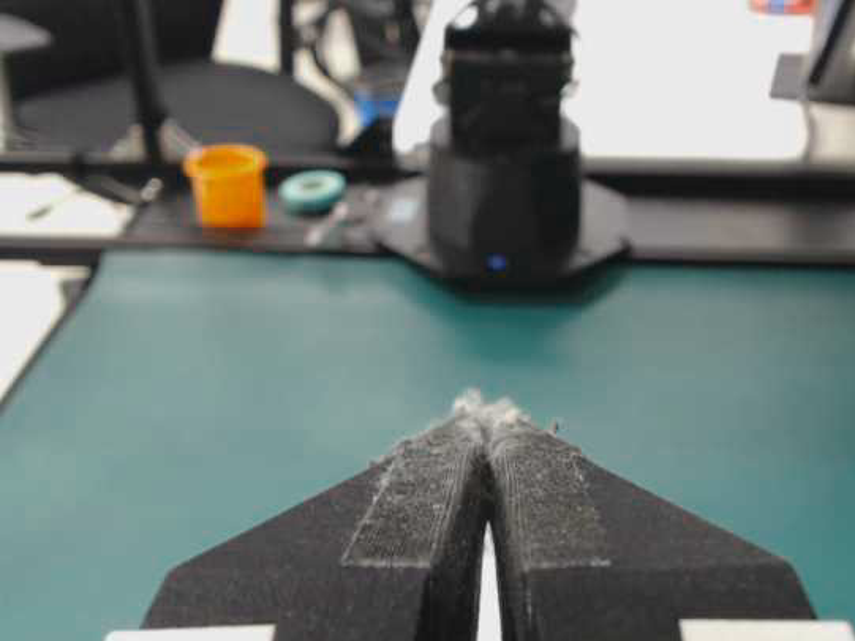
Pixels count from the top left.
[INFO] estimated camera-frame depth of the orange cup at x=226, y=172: 0.834 m
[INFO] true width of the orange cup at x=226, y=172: 0.057 m
